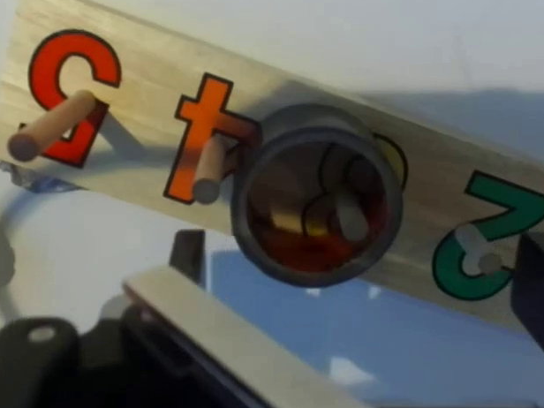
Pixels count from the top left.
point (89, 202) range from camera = 21.1 cm
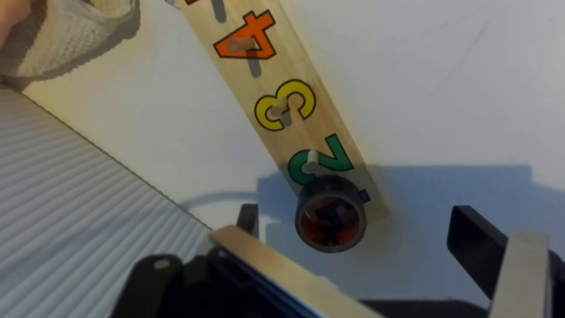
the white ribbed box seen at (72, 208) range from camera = 20.6 cm
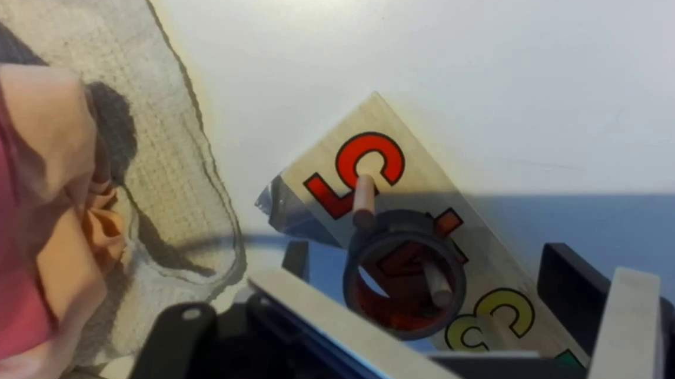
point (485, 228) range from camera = 18.0 cm
